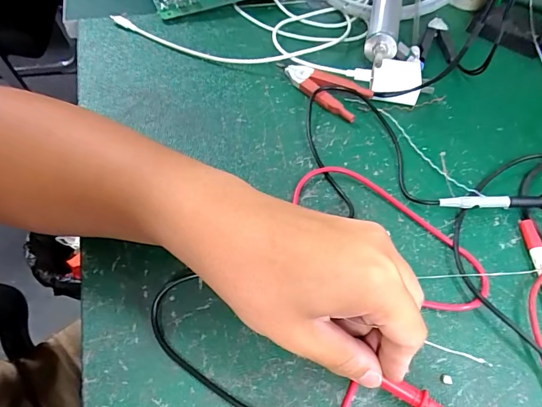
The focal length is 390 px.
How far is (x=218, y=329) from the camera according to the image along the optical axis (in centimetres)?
24.6

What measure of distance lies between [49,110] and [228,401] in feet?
0.69

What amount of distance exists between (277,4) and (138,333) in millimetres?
414

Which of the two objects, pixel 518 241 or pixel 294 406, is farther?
pixel 518 241

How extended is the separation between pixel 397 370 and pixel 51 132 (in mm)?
243

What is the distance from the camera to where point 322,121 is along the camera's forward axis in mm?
362

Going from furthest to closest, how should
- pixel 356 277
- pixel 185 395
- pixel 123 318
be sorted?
pixel 123 318
pixel 185 395
pixel 356 277

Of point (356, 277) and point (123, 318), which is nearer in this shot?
point (356, 277)

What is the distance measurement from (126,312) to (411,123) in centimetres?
28.9

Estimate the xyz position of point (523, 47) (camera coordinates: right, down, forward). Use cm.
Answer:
(30.5, -18.8, 45.5)

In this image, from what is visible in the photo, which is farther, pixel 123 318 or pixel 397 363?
pixel 123 318

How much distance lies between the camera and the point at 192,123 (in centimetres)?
35.6

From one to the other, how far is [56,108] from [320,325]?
215 millimetres

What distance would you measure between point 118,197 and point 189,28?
30.5cm

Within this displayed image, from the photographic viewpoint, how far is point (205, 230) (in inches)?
7.39

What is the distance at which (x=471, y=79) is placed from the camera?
0.41m

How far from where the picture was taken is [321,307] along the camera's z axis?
17.7cm

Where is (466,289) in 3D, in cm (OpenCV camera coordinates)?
(13.5, 5.9, 26.3)

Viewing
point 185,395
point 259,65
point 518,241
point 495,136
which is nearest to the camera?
point 185,395

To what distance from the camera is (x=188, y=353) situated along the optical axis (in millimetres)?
237

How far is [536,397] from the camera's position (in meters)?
0.22

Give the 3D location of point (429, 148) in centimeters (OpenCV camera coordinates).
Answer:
(14.3, -4.9, 34.4)

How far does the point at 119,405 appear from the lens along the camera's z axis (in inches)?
8.71
